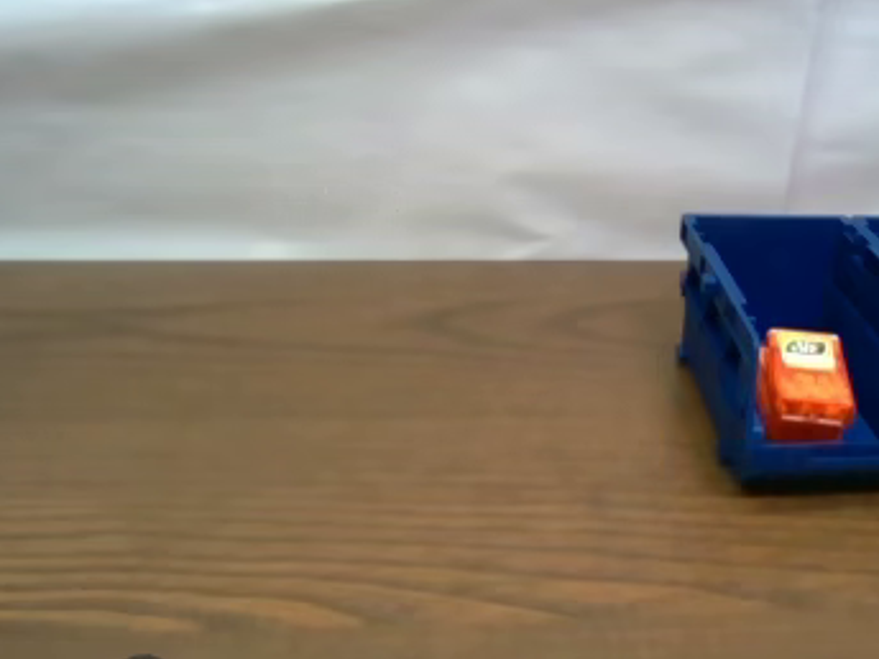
the blue three-compartment tray vs the orange candy nearer = The orange candy
